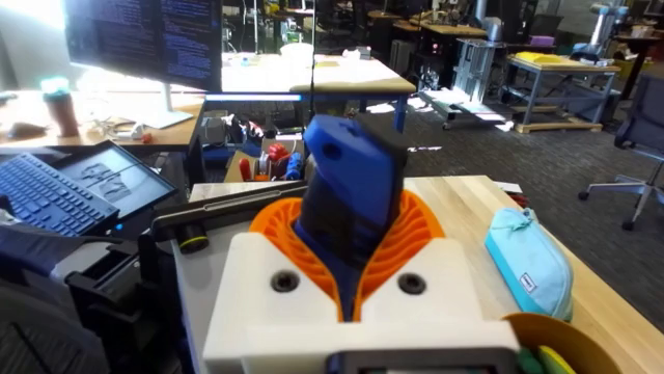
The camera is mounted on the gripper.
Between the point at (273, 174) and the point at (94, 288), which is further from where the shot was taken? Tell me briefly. It would be the point at (273, 174).
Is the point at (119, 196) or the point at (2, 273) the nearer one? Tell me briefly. The point at (2, 273) is closest.
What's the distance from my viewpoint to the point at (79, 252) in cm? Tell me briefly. The camera is 39.6 centimetres from the point at (79, 252).
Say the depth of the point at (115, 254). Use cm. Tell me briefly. Approximately 40.2 centimetres.
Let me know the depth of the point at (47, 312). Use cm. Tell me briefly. Estimated at 41.1 centimetres.
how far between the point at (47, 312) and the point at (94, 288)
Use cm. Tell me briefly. ~11.3 centimetres
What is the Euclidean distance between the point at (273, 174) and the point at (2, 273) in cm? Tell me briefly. It's about 75.9 centimetres.
